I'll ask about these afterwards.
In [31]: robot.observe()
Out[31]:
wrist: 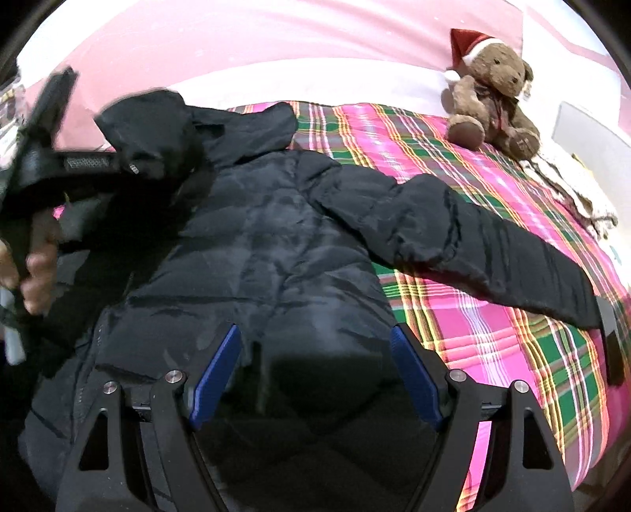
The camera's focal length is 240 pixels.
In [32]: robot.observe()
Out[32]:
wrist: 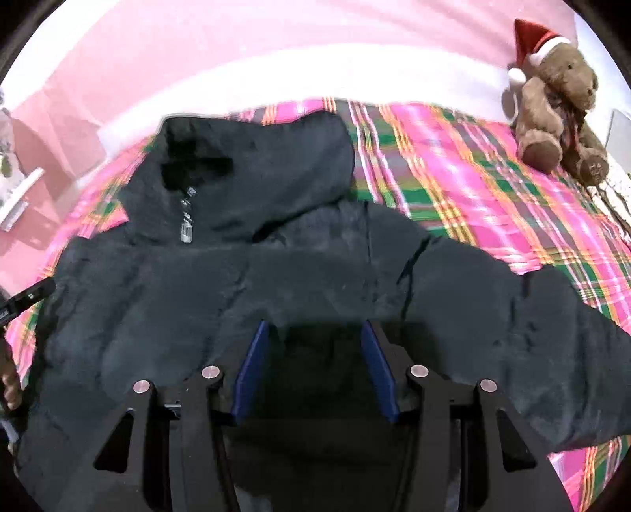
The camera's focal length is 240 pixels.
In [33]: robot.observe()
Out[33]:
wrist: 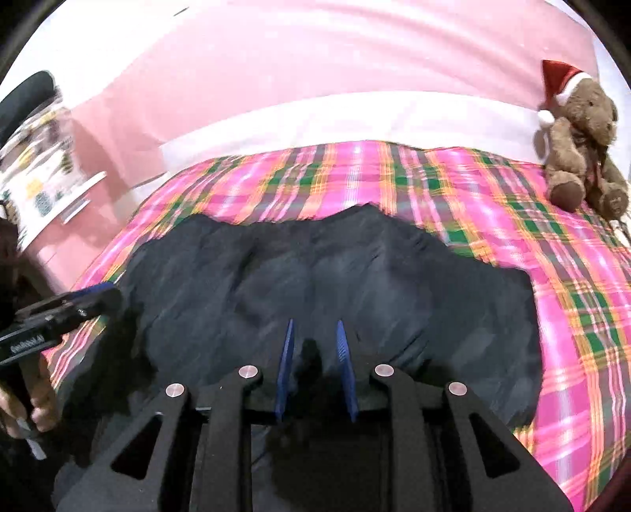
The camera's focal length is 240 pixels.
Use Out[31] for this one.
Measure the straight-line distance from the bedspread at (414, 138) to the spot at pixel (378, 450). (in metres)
around 0.631 meters

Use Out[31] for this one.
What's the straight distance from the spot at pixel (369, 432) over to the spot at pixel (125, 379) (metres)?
around 0.163 meters

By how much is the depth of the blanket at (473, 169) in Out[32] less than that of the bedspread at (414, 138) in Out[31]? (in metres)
0.191 meters

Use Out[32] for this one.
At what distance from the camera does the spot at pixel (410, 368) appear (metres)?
around 0.073 meters

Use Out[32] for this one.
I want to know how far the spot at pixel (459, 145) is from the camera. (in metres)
around 0.374 meters

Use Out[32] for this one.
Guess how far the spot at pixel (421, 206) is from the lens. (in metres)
around 0.265 meters

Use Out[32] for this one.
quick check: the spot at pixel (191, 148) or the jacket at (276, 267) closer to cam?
the jacket at (276, 267)

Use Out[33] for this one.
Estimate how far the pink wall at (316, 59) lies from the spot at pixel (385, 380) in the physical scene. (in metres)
around 0.736 meters

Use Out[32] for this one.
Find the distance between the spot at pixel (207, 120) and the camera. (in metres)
around 0.319 meters

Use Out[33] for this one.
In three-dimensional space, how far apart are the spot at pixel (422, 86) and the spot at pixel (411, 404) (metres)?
around 0.714 meters

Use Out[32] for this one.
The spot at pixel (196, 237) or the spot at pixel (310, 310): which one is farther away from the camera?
the spot at pixel (196, 237)

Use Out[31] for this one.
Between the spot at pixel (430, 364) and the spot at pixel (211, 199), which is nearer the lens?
the spot at pixel (430, 364)

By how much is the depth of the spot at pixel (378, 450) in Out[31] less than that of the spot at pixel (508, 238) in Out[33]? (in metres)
0.203 meters

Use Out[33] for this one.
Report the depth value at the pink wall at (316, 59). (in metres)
around 0.492 meters

